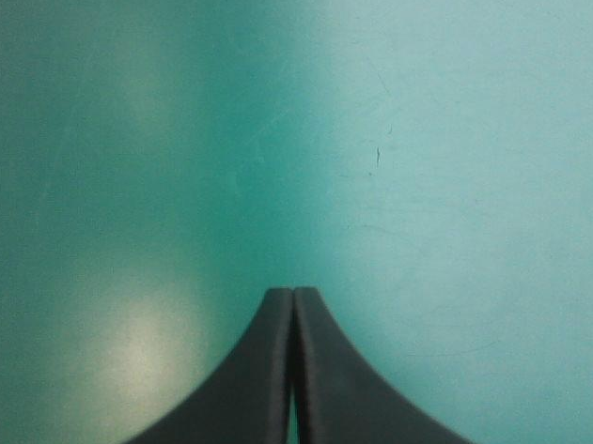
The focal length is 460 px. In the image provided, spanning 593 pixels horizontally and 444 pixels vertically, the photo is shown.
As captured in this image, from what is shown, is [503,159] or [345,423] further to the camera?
[503,159]

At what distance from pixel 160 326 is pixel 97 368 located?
38 millimetres

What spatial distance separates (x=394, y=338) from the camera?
0.768 ft

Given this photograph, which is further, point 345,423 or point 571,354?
point 571,354

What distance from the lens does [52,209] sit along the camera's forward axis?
26.6cm

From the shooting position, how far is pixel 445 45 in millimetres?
266

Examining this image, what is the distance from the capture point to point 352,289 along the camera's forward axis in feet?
0.793

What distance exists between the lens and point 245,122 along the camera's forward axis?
266 mm

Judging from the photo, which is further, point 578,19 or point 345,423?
point 578,19

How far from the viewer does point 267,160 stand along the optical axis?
0.260 meters

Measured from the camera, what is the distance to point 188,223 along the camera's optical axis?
0.844 ft

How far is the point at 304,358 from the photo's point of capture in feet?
0.284

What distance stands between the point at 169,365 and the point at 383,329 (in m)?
0.110

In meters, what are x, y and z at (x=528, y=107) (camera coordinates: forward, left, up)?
(0.253, -0.126, 0.062)

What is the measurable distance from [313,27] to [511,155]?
0.441 feet

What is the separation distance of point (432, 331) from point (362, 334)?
34 millimetres

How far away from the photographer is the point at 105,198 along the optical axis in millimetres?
265

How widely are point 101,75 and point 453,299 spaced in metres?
0.240

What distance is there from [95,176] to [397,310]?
18.4 cm

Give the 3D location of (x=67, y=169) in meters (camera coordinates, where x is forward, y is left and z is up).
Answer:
(0.270, 0.134, 0.031)

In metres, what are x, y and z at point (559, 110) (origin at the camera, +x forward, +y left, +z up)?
(0.251, -0.141, 0.060)
